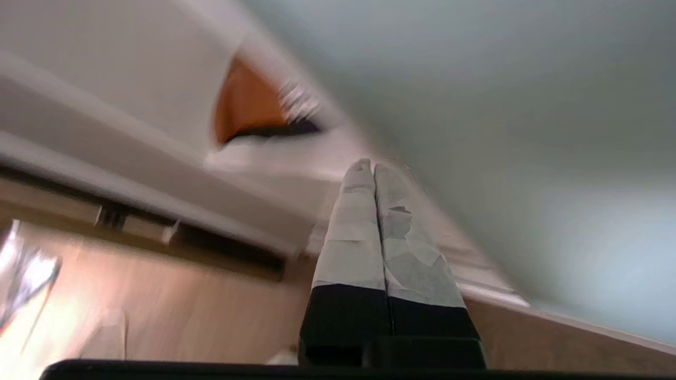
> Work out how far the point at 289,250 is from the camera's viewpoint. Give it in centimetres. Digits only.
108.5
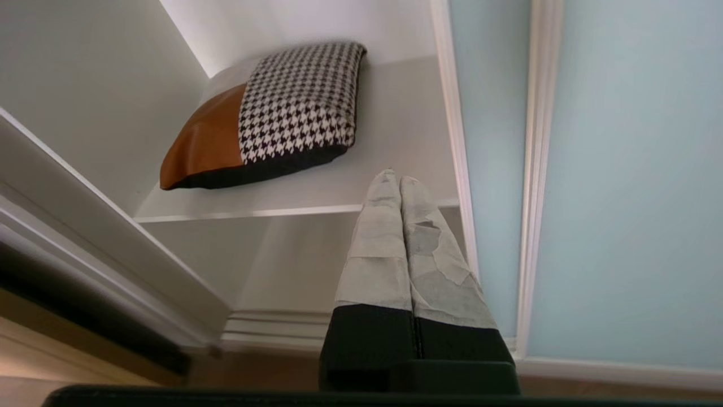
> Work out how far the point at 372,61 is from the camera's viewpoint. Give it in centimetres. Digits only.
87.8
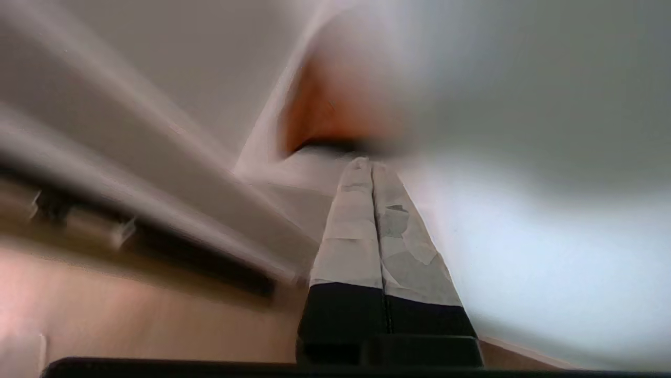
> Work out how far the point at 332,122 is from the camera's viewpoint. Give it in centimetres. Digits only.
43.3
